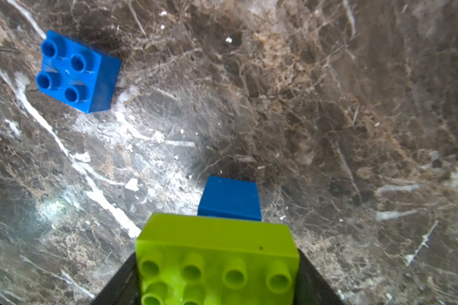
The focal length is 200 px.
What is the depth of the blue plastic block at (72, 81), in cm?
10.3
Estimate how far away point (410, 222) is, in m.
0.129
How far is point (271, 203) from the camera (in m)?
0.136
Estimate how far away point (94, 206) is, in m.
0.153
